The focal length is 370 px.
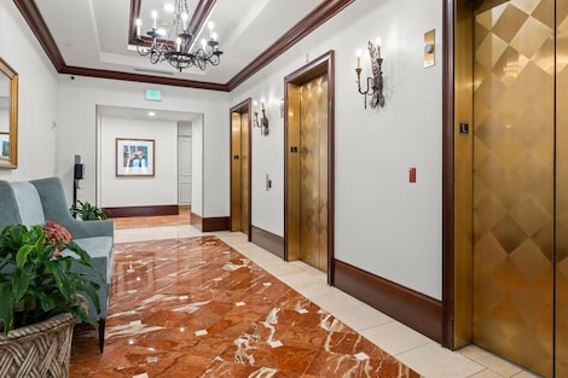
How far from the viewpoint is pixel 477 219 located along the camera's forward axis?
8.66 ft

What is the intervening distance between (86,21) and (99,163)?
6492mm

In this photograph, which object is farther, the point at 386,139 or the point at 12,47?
the point at 12,47

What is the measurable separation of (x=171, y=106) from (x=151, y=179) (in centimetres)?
404

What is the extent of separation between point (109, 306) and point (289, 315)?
175 centimetres

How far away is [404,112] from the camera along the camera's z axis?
3.03 m

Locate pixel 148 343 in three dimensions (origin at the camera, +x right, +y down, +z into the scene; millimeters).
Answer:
(-1002, 1150, 2954)

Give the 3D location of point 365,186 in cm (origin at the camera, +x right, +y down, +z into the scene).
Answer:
(81, -3, 359)

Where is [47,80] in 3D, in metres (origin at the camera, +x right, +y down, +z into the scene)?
(-3.69, -1.73, 6.11)

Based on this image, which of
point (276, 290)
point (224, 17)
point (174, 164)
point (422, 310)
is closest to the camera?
point (422, 310)

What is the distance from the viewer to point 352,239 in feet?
12.6

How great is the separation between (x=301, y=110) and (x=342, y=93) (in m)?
1.36

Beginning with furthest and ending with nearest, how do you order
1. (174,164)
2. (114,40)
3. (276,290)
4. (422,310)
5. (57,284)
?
(174,164)
(114,40)
(276,290)
(422,310)
(57,284)

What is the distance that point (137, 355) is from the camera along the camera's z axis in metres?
2.77

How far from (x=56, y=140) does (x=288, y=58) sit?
181 inches

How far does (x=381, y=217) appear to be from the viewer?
336cm

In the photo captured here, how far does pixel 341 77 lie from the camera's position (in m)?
3.92

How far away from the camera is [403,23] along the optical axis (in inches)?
118

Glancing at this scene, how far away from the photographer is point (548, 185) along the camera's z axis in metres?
2.17

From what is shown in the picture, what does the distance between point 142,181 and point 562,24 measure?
35.7ft

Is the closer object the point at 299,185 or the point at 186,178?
the point at 299,185

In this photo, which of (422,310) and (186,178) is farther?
(186,178)

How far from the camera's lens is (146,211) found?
1128 centimetres
